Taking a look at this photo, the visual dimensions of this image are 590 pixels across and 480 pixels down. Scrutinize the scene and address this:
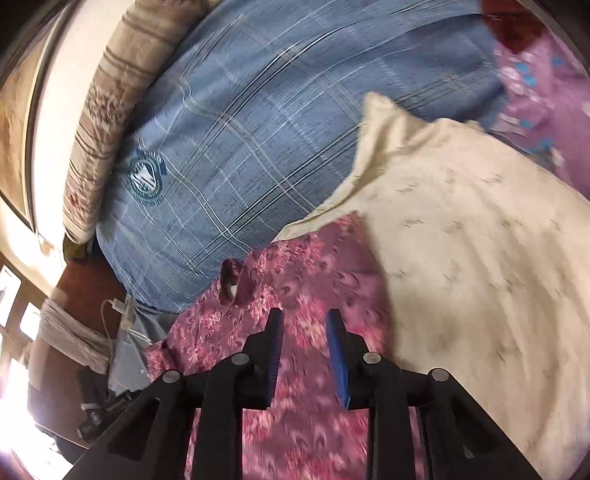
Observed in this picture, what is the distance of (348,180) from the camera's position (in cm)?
30.8

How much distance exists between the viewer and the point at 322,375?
0.586 ft

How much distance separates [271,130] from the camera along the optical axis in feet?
1.035

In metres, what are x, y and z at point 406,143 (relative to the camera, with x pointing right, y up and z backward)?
(0.132, 0.118, -0.237)

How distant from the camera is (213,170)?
1.233ft

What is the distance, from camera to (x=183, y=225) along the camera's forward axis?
449mm

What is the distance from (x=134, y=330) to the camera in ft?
1.955

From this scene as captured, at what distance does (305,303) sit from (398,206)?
0.477 ft

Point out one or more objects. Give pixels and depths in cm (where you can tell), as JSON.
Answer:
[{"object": "purple printed cloth", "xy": [551, 103]}, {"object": "cream pillow", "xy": [465, 260], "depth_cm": 14.8}]

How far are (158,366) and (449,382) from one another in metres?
0.630

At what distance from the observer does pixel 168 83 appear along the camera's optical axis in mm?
290

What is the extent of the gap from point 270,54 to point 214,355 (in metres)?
0.454

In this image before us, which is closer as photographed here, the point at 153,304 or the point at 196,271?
the point at 196,271

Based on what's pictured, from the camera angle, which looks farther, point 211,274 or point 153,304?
point 153,304

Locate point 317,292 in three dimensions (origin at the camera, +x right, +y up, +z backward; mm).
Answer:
(24, -54, -238)

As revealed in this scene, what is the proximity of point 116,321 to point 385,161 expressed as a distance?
948 mm

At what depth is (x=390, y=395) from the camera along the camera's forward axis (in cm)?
5.5

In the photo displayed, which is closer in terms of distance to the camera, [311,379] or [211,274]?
[311,379]
